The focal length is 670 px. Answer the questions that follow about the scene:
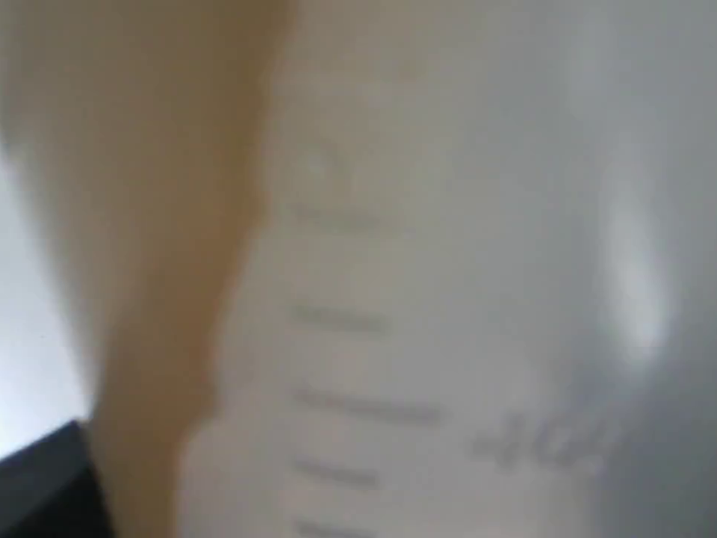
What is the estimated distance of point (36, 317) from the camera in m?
0.397

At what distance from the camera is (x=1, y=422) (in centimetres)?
42.1

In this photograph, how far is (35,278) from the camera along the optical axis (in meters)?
0.374

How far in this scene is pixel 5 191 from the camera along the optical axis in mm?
318

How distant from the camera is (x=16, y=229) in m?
0.341
